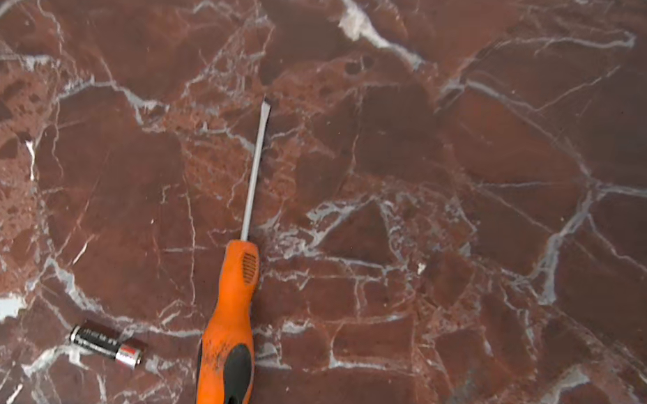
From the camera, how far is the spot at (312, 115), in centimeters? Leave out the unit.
32.2
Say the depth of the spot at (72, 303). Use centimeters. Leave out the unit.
26.4
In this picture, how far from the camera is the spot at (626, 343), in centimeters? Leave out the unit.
31.1
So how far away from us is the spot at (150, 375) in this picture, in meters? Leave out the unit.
0.261
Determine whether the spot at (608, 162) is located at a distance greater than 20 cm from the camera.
Yes
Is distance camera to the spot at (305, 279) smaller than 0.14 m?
No
